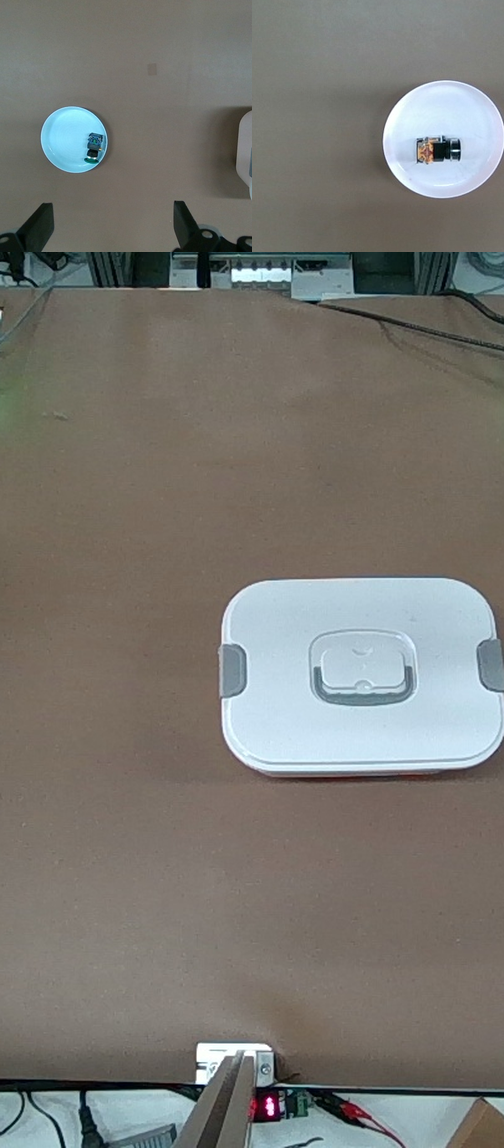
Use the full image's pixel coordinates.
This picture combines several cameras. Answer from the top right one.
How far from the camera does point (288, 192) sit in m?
0.563

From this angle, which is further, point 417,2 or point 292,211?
point 292,211

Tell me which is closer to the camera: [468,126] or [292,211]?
[468,126]

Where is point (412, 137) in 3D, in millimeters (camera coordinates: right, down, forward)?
(54, 19, 523)

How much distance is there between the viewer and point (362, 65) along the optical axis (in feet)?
1.678

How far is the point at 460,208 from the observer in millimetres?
548

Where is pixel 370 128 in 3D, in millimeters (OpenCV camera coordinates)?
(-10, 5, 531)

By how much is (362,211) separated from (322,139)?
135mm

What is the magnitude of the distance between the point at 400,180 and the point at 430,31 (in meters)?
0.227

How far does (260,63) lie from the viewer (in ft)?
1.712

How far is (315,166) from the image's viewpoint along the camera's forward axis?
550mm

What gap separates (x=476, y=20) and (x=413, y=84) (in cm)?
12.8

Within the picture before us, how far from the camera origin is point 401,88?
1.688 feet

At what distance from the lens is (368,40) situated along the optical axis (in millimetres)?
503

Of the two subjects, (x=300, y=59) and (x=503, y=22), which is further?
(x=300, y=59)

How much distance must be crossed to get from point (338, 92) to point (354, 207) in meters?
0.188

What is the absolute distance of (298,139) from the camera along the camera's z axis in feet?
1.780
